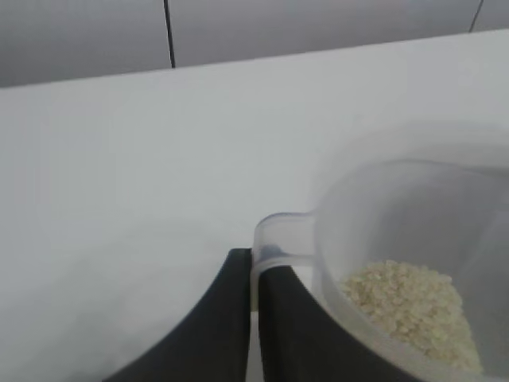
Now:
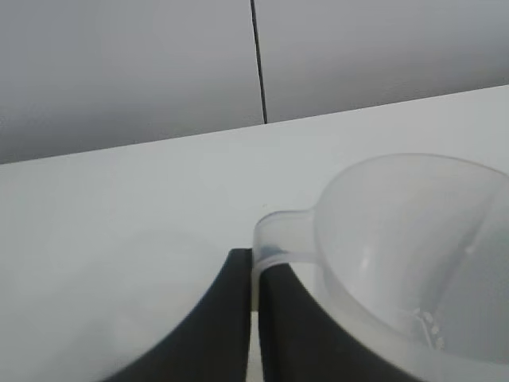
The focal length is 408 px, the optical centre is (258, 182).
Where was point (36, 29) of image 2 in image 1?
out of view
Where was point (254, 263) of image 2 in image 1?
on the gripper
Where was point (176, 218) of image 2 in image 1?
[63, 177]
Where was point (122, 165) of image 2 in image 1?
out of view
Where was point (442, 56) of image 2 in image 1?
[357, 19]
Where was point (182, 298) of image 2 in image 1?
[75, 273]
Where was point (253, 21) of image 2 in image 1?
out of view
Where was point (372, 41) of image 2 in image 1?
out of view
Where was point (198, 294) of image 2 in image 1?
[97, 266]
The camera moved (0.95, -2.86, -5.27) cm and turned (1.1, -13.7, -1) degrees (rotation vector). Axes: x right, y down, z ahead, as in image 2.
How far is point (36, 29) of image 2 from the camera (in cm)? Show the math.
In image 1: out of view, so can't triangulate
Estimated depth ≈ 41.1 cm
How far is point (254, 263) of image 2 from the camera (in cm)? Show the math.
In image 1: it moves with the camera, so can't triangulate
Estimated depth ≈ 10.8 cm
